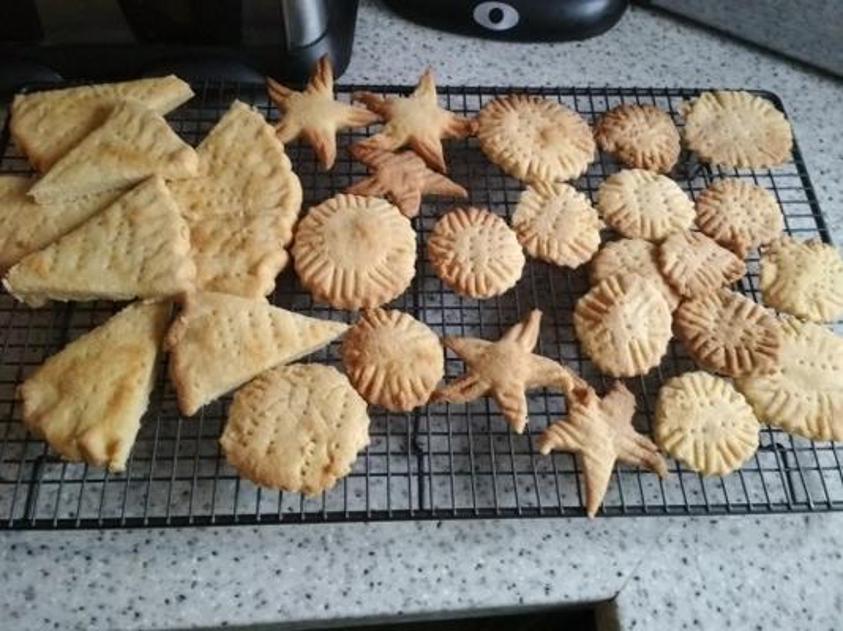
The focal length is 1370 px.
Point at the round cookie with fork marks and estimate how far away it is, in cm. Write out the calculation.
Pixel: (295, 428)
Endpoints: (223, 447), (365, 410)
Size in the image = sqrt((365 - 223)^2 + (447 - 410)^2) = 147 px
Real size ≈ 7.6 cm
Depth = focal length * real size / size in the image = 1370 * 7.6 / 147 = 70.8 cm
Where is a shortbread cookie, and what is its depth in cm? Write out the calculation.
Pixel: (236, 344)
Endpoints: (169, 362), (346, 325)
Size in the image = sqrt((346 - 169)^2 + (362 - 325)^2) = 181 px
Real size ≈ 9.7 cm
Depth = focal length * real size / size in the image = 1370 * 9.7 / 181 = 73.4 cm
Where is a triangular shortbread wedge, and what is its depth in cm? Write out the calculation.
Pixel: (82, 114)
Endpoints: (11, 134), (187, 84)
Size in the image = sqrt((187 - 11)^2 + (134 - 84)^2) = 183 px
Real size ≈ 10.7 cm
Depth = focal length * real size / size in the image = 1370 * 10.7 / 183 = 80.1 cm
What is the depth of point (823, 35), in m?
0.895
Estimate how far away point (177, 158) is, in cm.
78.1
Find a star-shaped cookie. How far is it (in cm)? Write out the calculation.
Pixel: (507, 371)
Endpoints: (433, 393), (581, 379)
Size in the image = sqrt((581 - 433)^2 + (393 - 379)^2) = 149 px
Real size ≈ 8.0 cm
Depth = focal length * real size / size in the image = 1370 * 8.0 / 149 = 73.6 cm
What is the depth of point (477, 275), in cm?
77.1
